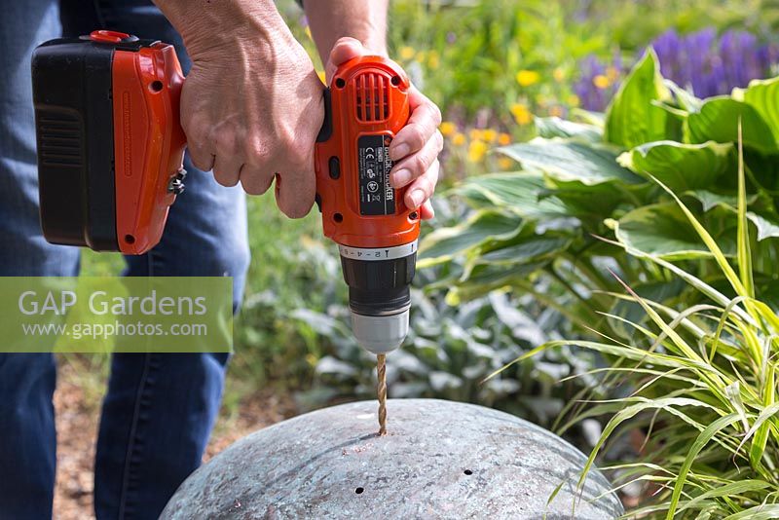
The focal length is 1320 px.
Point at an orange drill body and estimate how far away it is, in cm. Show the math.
Position in the image: (364, 157)
Edge pixels: (362, 246), (364, 57)
Apparent size = sqrt((364 - 362)**2 + (246 - 57)**2) = 189 px
Physical size ~ 10.6 cm
Distance = focal length * physical size / apparent size = 1320 * 10.6 / 189 = 74.0 cm
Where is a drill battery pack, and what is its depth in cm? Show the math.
Position in the image: (108, 139)
Edge pixels: (104, 30), (108, 250)
Apparent size = sqrt((108 - 104)**2 + (250 - 30)**2) = 220 px
Physical size ~ 12.5 cm
Distance = focal length * physical size / apparent size = 1320 * 12.5 / 220 = 75.0 cm
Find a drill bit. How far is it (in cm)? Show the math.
Position in the image: (382, 391)
Edge pixels: (381, 353), (383, 434)
Apparent size = sqrt((383 - 381)**2 + (434 - 353)**2) = 81 px
Physical size ~ 4.7 cm
Distance = focal length * physical size / apparent size = 1320 * 4.7 / 81 = 76.6 cm
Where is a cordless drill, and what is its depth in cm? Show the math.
Position in the image: (146, 170)
Edge pixels: (35, 109), (418, 223)
Apparent size = sqrt((418 - 35)**2 + (223 - 109)**2) = 400 px
Physical size ~ 22.6 cm
Distance = focal length * physical size / apparent size = 1320 * 22.6 / 400 = 74.6 cm
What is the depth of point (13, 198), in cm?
83.0
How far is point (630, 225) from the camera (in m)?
0.918
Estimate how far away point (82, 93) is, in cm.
74.7
